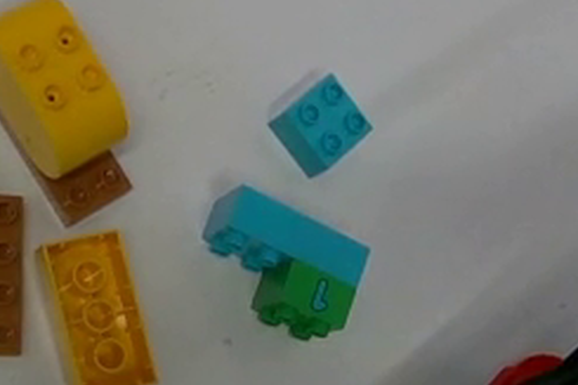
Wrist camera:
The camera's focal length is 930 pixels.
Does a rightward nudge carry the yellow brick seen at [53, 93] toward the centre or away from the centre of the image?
toward the centre
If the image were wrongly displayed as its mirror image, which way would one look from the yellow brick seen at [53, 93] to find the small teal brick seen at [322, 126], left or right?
left
